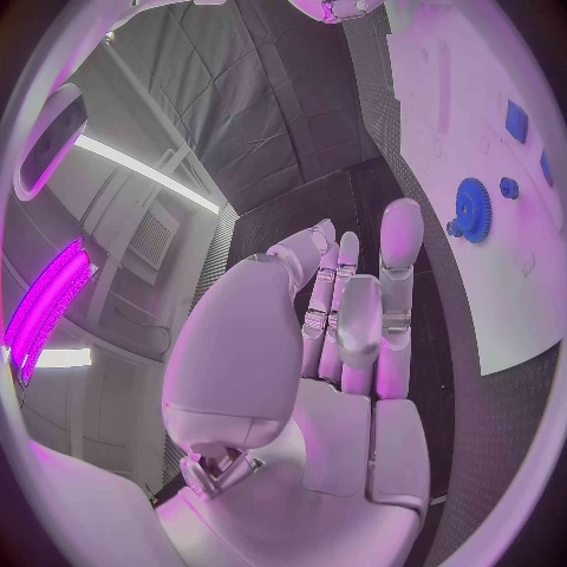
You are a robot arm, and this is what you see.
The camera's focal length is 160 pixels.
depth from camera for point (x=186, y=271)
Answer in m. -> 1.572 m
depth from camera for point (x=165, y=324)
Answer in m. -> 1.259 m
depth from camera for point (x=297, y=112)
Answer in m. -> 0.736 m
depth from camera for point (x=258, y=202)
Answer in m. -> 1.306 m
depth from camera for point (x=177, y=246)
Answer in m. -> 1.586 m
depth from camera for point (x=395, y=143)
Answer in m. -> 0.273 m
